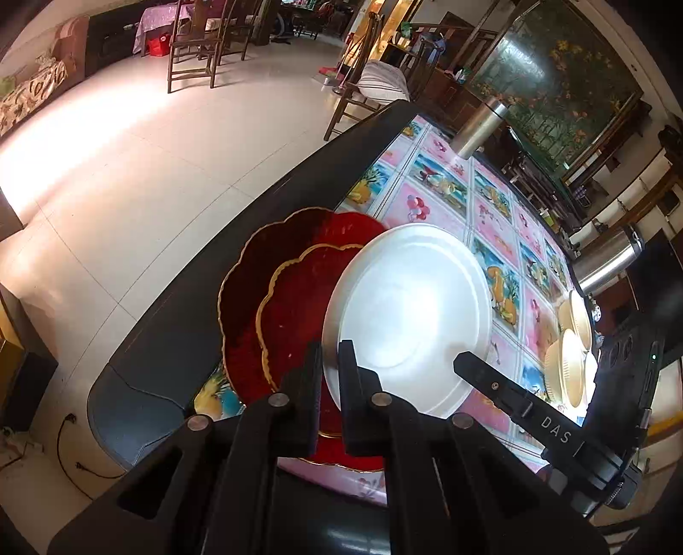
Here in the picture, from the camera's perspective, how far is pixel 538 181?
1.456 meters

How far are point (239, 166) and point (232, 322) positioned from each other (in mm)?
1421

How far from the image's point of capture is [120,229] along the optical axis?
92.1 centimetres

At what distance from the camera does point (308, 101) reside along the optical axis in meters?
1.992

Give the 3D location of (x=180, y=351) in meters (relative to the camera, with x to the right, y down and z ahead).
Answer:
(-0.108, 0.053, 0.165)

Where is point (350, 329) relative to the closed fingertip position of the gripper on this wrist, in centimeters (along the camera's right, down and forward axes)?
(1.3, -0.7, 1.5)

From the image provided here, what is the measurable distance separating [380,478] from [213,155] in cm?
160.2

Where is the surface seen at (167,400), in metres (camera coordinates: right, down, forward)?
(-0.113, 0.085, 0.146)

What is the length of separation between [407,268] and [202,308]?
15.2 cm

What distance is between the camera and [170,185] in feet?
3.664

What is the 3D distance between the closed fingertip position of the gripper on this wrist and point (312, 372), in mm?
38

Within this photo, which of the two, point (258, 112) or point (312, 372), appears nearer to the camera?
point (312, 372)

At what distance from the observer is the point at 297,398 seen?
78 mm

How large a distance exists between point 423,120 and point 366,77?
0.895 meters

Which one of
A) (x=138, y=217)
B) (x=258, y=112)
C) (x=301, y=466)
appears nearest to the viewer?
(x=301, y=466)

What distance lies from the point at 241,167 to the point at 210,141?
327 millimetres

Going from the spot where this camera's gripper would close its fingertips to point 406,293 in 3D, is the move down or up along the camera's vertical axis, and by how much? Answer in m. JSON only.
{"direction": "up", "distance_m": 0.026}

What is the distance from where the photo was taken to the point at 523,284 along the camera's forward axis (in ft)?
1.262

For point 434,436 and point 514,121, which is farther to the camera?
point 514,121

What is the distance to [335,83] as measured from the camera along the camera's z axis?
94.22 inches

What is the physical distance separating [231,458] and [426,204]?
0.396 metres

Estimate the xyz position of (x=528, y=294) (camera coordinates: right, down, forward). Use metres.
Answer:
(0.364, 0.027, 0.376)

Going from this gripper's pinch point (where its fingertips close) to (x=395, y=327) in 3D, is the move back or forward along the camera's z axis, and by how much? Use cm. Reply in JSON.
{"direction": "forward", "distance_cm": 3.7}

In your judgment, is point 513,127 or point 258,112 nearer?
point 258,112

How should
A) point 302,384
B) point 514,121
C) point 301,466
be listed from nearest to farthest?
point 302,384 → point 301,466 → point 514,121

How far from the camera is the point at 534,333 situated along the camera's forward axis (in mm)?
336

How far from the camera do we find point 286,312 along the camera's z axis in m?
0.188
